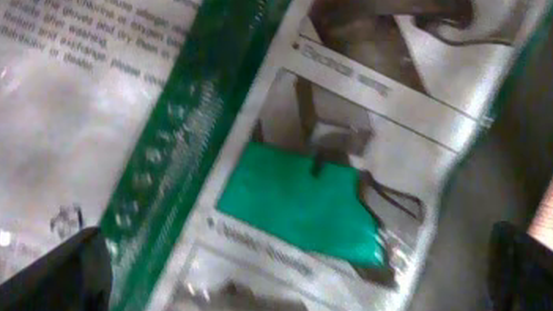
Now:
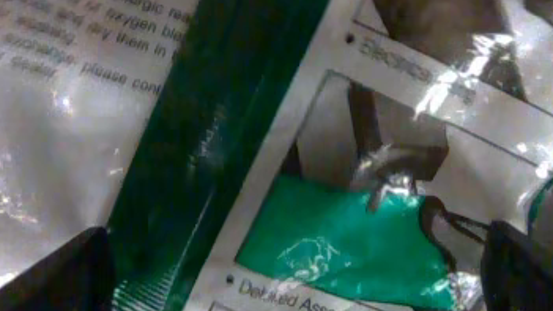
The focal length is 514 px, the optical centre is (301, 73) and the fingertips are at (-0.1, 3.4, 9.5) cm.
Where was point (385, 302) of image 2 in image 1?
[327, 254]
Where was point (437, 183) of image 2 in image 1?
[366, 159]
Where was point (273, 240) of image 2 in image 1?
[244, 192]
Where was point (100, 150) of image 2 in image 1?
[120, 123]
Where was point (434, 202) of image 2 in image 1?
[364, 174]
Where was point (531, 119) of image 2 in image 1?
[435, 109]
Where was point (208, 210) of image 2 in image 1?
[196, 169]
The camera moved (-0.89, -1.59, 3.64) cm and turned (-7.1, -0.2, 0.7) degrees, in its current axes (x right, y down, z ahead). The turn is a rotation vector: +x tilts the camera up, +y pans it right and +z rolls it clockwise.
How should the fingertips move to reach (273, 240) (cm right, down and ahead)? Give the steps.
Match in image 1: (244, 192)
Lens distortion: small
Without the rotation = (244, 192) rotated by (7.1, 0.2, -0.7) degrees = (248, 127)
Parallax in y = 127 - 240 = -113 px
Pixels from centre = 127 - 73 = 54 px
Depth = (focal length * move down - pixels from centre * move ahead) / parallax = (514 * (-1.59) - 54 * 3.64) / (-113) = (-817.26 - 196.56) / (-113) = -1013.82 / (-113) = 9.0 cm
Right of the camera = (x - centre x) * depth / focal length = (273 - 301) * 9.0 / 514 = -0.5 cm
Down from the camera = (y - centre y) * depth / focal length = (240 - 73) * 9.0 / 514 = 2.9 cm
Offset = (right, down, depth) - fingertips = (-0.5, 2.9, 9.0) - (-0.1, 3.4, 9.5) = (-0.4, -0.5, -0.5) cm
Between the fingers? yes
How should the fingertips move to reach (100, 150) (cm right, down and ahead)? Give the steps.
Match in image 1: (120, 123)
Lens distortion: small
Without the rotation = (120, 123) rotated by (7.1, 0.2, -0.7) degrees = (123, 61)
Parallax in y = 61 - 150 = -89 px
Pixels from centre = 61 - 73 = -12 px
Depth = (focal length * move down - pixels from centre * move ahead) / parallax = (514 * (-1.59) - (-12) * 3.64) / (-89) = (-817.26 - (-43.68)) / (-89) = -773.58 / (-89) = 8.7 cm
Right of the camera = (x - centre x) * depth / focal length = (100 - 301) * 8.7 / 514 = -3.4 cm
Down from the camera = (y - centre y) * depth / focal length = (150 - 73) * 8.7 / 514 = 1.3 cm
Offset = (right, down, depth) - fingertips = (-3.4, 1.3, 8.7) - (-0.1, 3.4, 9.5) = (-3.3, -2.1, -0.8) cm
Between the fingers? no
